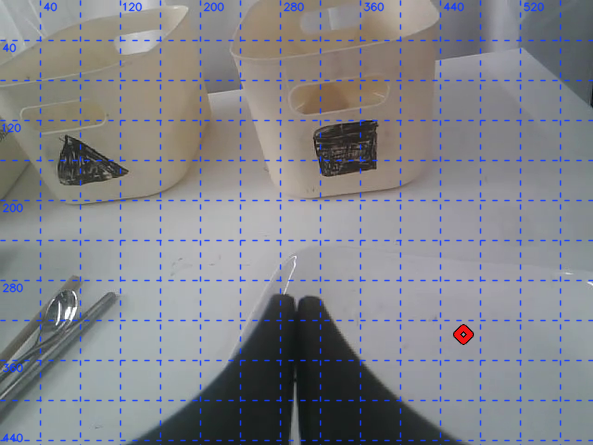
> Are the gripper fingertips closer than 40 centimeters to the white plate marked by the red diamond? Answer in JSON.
{"result": true}
